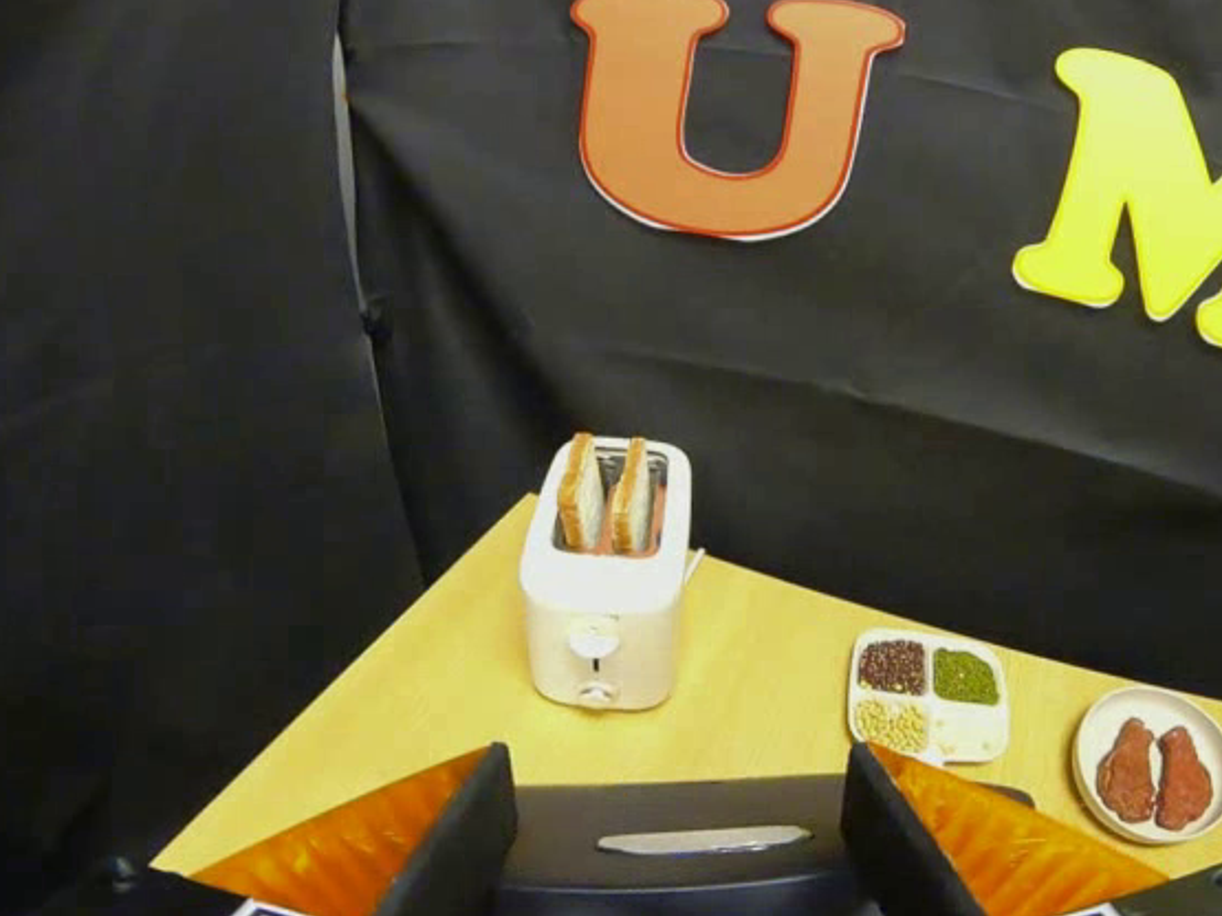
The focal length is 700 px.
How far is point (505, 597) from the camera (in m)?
0.614
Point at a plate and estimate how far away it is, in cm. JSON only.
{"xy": [1146, 705], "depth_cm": 53.0}
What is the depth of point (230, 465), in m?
0.705
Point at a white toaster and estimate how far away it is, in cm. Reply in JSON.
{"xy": [597, 595], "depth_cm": 44.6}
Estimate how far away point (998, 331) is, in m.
0.620
